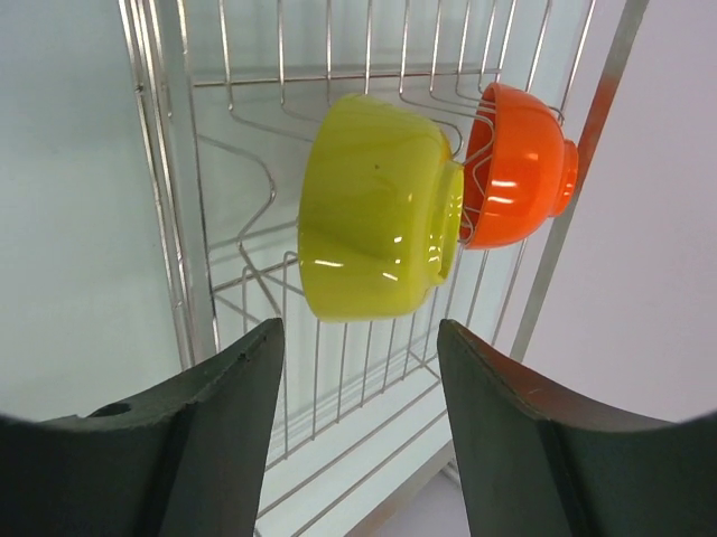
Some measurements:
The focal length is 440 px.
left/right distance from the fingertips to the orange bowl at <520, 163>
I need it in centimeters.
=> right: 9.3 cm
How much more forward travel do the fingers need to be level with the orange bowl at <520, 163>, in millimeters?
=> about 124 mm
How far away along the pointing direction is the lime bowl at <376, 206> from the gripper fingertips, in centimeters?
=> about 4.3 cm
